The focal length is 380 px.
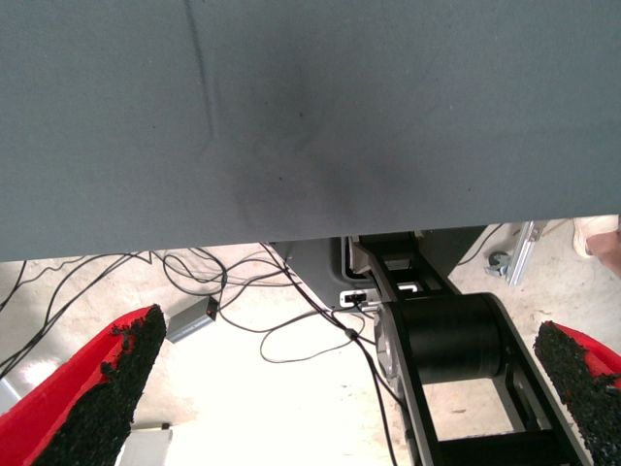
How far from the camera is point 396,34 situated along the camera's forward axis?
175mm

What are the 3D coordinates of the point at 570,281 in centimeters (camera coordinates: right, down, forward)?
(97.3, 17.0, 143.7)

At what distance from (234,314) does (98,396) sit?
1423mm

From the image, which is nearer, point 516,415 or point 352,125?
point 352,125

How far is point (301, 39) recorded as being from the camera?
17.3 cm

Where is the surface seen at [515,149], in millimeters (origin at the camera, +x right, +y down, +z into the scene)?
(113, -50, 213)

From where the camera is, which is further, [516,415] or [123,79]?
[516,415]

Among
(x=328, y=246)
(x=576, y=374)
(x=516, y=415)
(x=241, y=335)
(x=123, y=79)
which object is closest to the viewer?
(x=576, y=374)

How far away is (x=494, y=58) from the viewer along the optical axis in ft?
0.61

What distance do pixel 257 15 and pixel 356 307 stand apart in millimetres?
922

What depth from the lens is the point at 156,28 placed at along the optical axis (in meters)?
0.17

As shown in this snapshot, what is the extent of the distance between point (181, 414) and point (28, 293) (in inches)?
34.46

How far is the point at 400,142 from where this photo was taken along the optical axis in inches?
8.08

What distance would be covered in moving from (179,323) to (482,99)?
4.513ft

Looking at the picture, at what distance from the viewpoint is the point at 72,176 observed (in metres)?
0.20

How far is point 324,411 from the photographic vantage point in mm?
1830

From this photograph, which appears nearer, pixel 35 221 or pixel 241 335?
pixel 35 221

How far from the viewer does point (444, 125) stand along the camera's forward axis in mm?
202

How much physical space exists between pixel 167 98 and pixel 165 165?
3.5 cm

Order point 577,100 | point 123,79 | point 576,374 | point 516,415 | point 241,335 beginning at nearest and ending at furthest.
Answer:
point 576,374 < point 123,79 < point 577,100 < point 516,415 < point 241,335

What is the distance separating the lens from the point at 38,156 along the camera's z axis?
0.19 metres

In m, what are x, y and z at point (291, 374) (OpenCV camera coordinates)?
(-0.112, 0.604, 1.656)

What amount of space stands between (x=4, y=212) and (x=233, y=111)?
0.14 m
